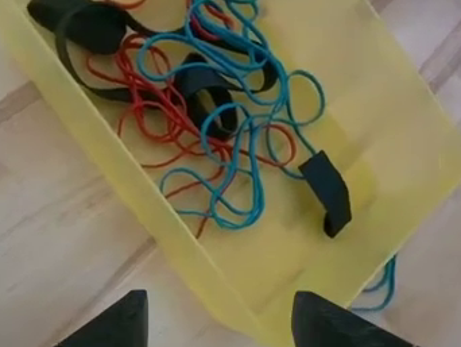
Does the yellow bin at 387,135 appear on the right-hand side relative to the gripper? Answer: yes
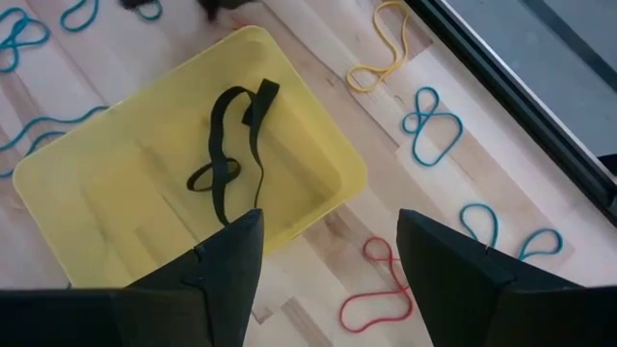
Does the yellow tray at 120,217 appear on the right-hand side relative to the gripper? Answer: no
